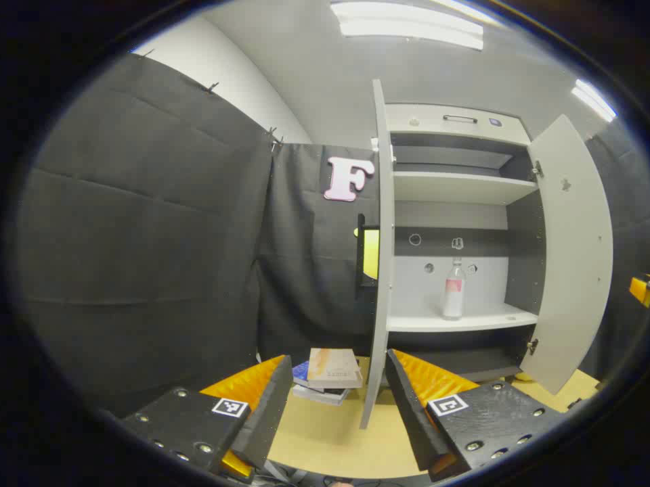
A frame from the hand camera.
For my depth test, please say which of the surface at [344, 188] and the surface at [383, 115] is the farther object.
The surface at [344, 188].
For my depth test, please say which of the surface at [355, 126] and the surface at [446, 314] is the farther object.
The surface at [355, 126].
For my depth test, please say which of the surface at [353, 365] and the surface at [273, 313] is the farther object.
The surface at [273, 313].
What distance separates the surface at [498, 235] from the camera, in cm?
About 64.2 cm.
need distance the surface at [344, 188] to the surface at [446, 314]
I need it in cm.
About 96.4 cm.
